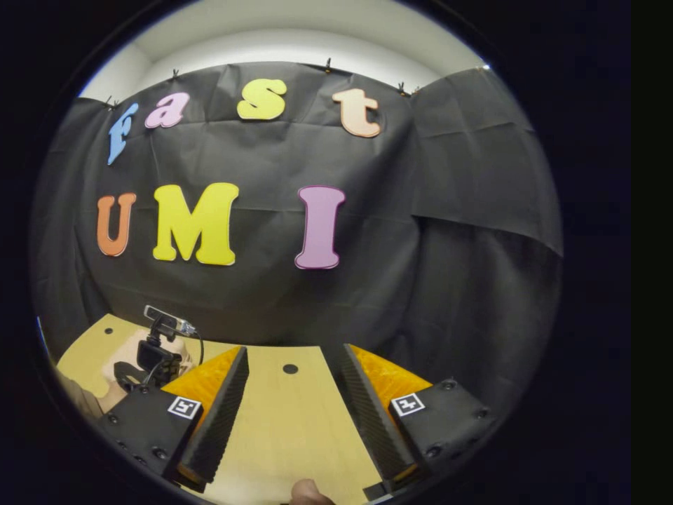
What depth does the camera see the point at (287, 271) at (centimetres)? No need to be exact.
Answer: 80cm
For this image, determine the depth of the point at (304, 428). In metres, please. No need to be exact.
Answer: 0.45m
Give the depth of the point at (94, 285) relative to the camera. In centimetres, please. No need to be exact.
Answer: 59cm
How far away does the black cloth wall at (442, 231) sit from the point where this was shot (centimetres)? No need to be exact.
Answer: 87cm
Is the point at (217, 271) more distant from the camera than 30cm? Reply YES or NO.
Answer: YES
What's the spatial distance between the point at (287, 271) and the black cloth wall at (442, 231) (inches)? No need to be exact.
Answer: 25in
